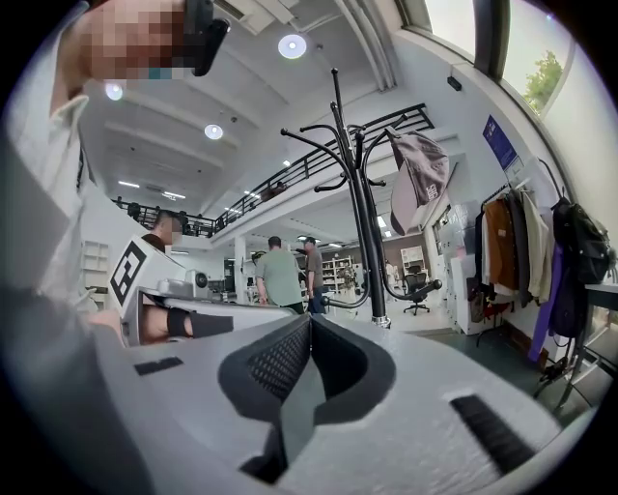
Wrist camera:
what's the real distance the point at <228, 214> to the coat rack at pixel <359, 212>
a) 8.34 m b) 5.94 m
b
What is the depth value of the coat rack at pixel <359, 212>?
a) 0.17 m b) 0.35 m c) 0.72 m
b
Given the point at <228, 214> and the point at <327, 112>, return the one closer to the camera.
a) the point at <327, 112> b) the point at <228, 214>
a
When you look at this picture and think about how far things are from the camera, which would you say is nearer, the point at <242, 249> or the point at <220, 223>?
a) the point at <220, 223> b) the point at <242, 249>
b
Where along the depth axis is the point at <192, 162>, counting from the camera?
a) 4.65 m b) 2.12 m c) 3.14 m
a
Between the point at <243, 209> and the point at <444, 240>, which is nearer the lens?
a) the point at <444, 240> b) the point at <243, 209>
a
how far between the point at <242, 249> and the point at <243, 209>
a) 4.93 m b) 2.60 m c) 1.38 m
c
